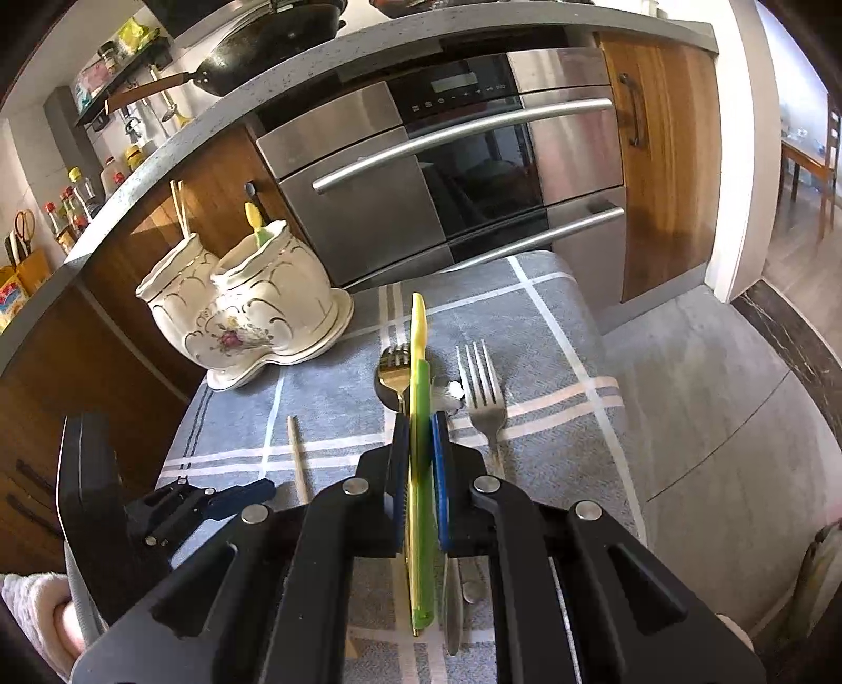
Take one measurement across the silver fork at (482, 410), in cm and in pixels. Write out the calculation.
Real span ≈ 2.4 cm
Edge pixels: (468, 414), (505, 406)
Span in the image = √((505 − 468)² + (414 − 406)²) = 38 px
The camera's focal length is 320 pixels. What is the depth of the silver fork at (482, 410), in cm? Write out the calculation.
Depth = focal length × real span / span in the image = 320 × 2.4 / 38 = 20.2 cm
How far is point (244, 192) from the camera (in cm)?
39.1
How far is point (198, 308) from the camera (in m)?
0.227
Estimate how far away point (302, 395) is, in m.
0.266
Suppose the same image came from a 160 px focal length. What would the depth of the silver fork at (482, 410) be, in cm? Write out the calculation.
Depth = focal length × real span / span in the image = 160 × 2.4 / 38 = 10.1 cm
